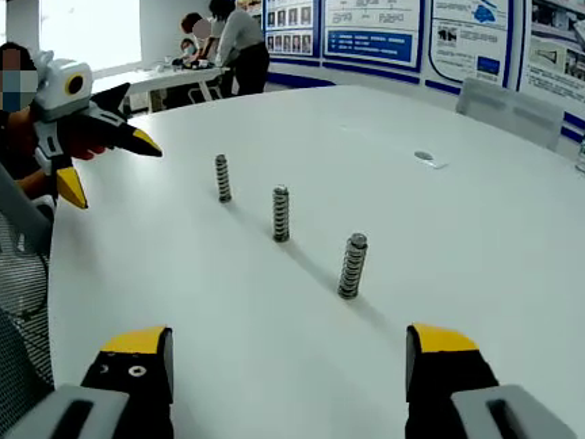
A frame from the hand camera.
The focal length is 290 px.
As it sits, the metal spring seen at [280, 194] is 5.6 cm tall.
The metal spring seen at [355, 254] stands 5.7 cm high.
